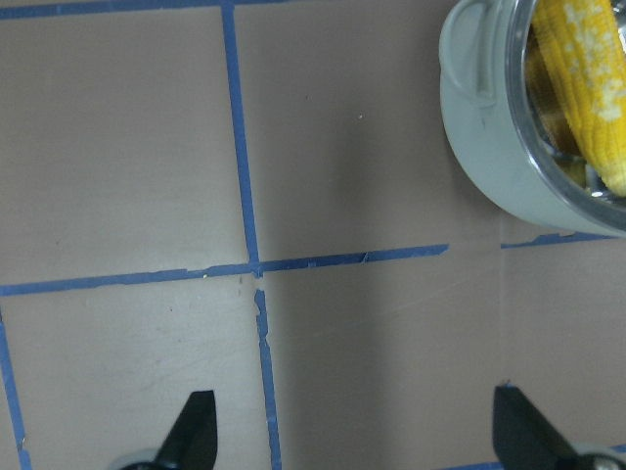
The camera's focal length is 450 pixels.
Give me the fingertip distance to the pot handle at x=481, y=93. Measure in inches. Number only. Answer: 8.8
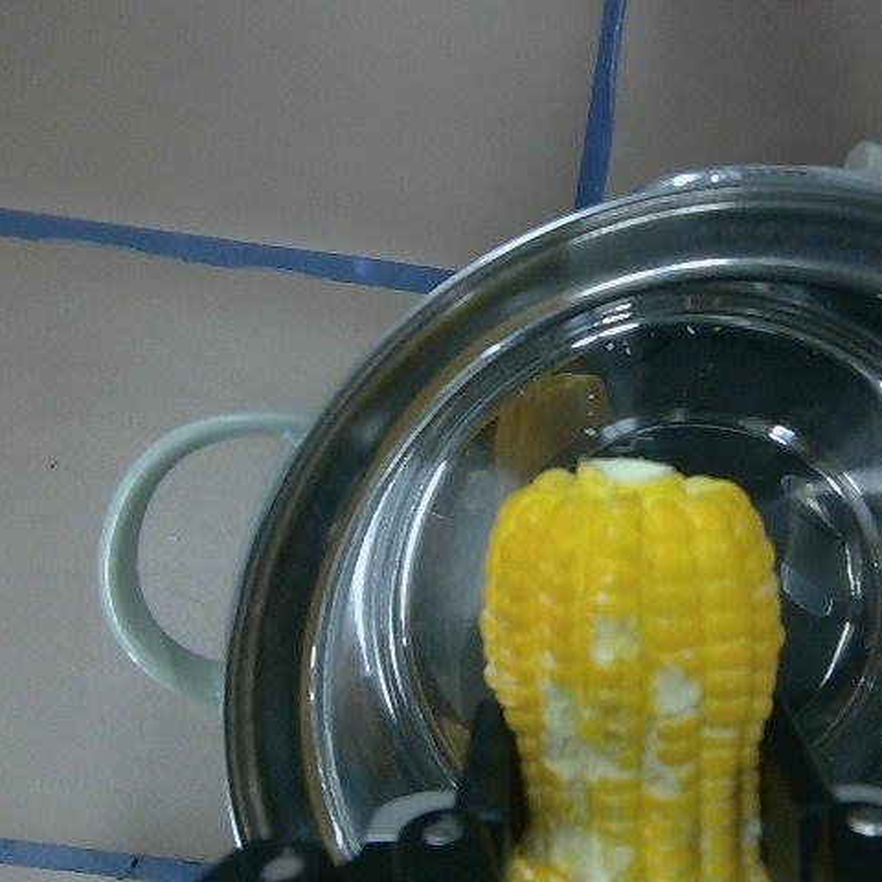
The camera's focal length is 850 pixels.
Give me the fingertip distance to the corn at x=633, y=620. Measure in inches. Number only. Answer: 1.3
